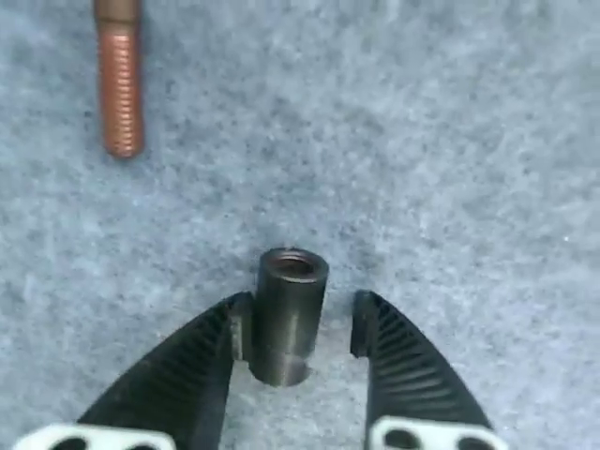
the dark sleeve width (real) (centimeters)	1.7
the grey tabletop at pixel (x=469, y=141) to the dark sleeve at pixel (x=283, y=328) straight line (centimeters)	6.4
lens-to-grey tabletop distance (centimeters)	10.4
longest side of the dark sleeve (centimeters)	3.6
